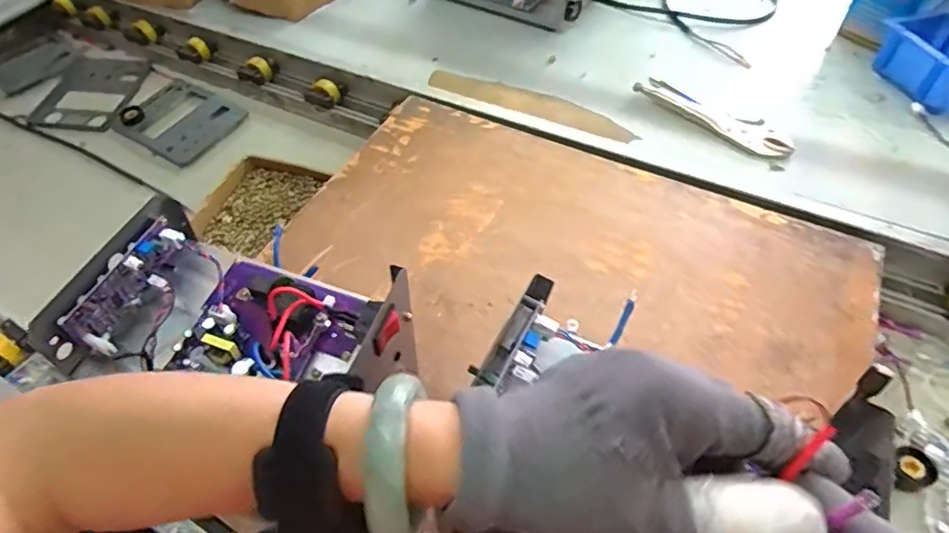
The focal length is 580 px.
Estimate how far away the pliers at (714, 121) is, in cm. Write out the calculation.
Opposite edges: (639, 81), (790, 156)
Actual span parallel to the image plane ≈ 23.0 cm
Span in the image = √((790 - 639)² + (156 - 81)²) = 169 px
Distance = focal length × actual span / span in the image = 580 × 23.0 / 169 = 78.9 cm
